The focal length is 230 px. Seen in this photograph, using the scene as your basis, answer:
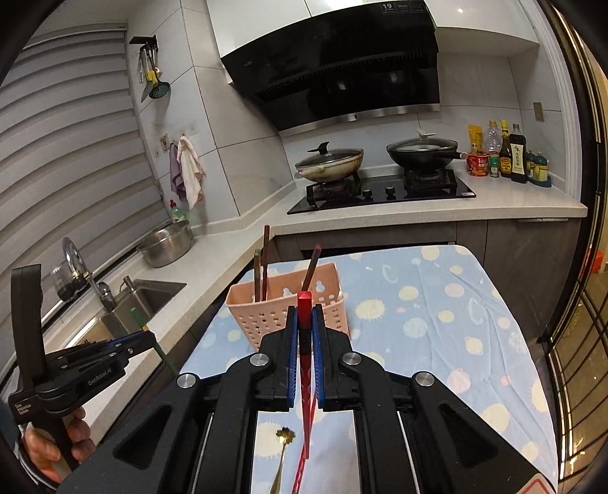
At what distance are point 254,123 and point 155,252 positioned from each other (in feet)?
2.532

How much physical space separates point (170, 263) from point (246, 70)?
89.9 cm

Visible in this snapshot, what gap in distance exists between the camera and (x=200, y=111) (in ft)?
2.424

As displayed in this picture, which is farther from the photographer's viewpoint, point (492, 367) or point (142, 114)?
point (142, 114)

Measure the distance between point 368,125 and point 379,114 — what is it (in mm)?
104

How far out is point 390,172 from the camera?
1151mm

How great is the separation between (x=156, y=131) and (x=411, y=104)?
1.239m

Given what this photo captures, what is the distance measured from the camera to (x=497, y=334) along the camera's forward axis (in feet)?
0.983

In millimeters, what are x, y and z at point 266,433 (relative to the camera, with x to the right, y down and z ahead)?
(-59, 270, 279)

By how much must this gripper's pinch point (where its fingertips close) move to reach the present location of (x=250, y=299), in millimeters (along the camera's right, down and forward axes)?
(-102, 45, 292)

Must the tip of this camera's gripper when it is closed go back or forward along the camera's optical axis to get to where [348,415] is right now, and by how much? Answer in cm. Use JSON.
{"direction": "forward", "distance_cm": 15.2}

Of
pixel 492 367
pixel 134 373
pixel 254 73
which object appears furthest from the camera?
pixel 254 73

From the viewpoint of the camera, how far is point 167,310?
0.540m

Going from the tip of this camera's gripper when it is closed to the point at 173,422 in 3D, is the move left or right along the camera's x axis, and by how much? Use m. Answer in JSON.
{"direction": "left", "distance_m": 0.037}

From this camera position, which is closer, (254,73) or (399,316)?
(399,316)

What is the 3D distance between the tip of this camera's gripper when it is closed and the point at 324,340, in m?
0.040

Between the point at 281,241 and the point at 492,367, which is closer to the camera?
the point at 492,367

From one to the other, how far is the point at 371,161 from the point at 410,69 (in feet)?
1.871

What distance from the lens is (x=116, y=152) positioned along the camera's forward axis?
2.512ft

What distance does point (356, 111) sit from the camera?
3.295 ft

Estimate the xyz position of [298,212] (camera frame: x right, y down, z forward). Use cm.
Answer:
(-3.1, -17.5, 95.0)

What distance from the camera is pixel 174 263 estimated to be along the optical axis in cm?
84.3

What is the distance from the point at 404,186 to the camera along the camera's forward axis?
0.894m

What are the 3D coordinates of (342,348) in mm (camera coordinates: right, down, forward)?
(14, 36, 86)

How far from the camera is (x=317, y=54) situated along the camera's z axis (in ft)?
2.253

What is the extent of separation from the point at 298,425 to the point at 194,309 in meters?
0.394

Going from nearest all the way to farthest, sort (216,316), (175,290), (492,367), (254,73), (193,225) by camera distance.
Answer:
(492,367) < (216,316) < (175,290) < (254,73) < (193,225)
